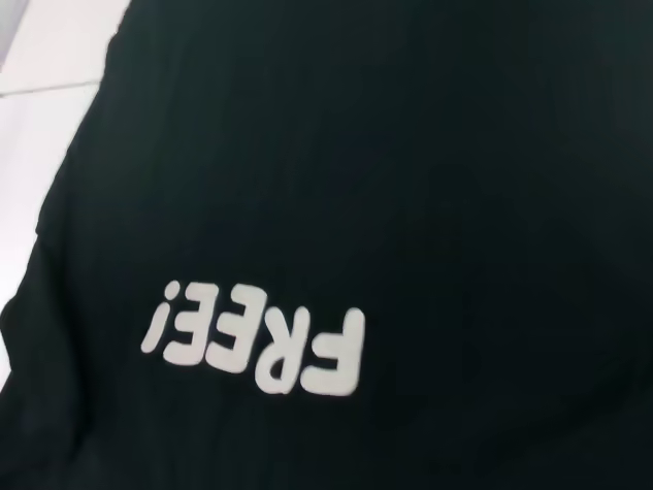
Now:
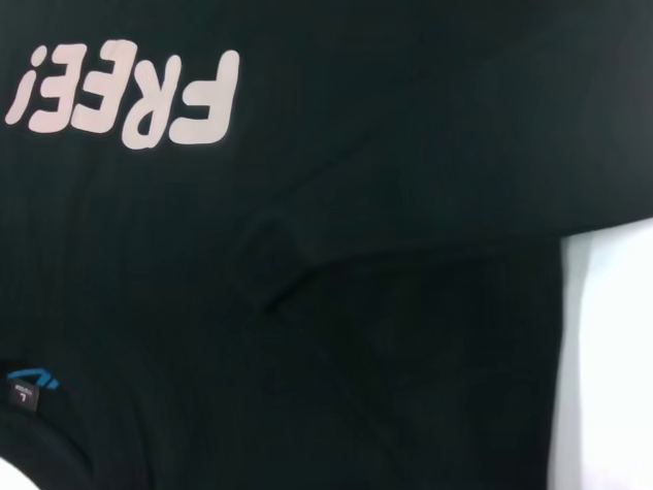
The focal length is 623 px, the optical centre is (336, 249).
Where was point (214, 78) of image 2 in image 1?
[340, 333]
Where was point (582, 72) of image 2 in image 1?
out of view
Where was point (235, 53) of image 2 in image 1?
[360, 312]
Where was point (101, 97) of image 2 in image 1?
[234, 338]
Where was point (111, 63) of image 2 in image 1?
[242, 306]
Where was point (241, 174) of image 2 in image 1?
[373, 430]
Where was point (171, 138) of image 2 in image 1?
[303, 386]
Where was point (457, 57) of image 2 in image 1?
[574, 345]
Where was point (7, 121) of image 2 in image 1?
[143, 349]
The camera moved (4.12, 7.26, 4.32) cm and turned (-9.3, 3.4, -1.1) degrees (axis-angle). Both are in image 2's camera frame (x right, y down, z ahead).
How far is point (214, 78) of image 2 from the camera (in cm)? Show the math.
Same point in image 1: (340, 333)
Lens distortion: small
With the camera's turn undone = (340, 333) rotated by (9.3, -3.4, 1.1) degrees = (302, 231)
Shift in y = 231 − 78 = 153 px
Pixels from centre = 231 − 249 = -18 px
Depth = (focal length × move down − pixels from centre × move ahead) ÷ shift = (623 × 7.26 − (-18) × 4.32) ÷ 153 = (4522.98 − (-77.76)) ÷ 153 = 4600.74 ÷ 153 = 30.1 cm
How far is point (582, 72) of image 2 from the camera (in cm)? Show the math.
Same point in image 1: out of view, so can't triangulate
Depth by eye ≈ 22.0 cm
